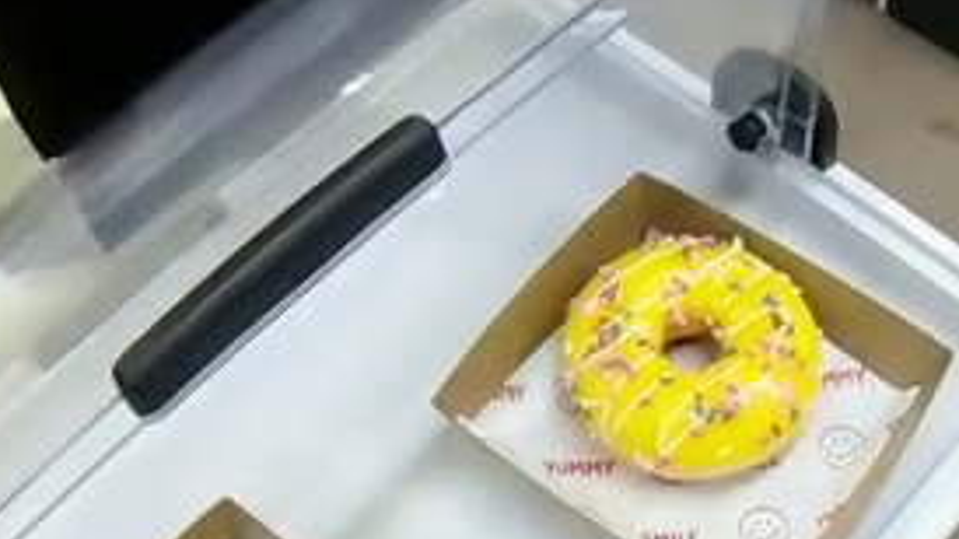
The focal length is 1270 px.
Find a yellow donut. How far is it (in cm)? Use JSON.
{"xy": [677, 421], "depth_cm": 43.4}
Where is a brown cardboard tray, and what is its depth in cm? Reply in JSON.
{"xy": [225, 526], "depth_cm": 43.0}
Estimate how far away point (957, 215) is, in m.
0.517
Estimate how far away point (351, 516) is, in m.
0.451
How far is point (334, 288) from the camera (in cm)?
49.5
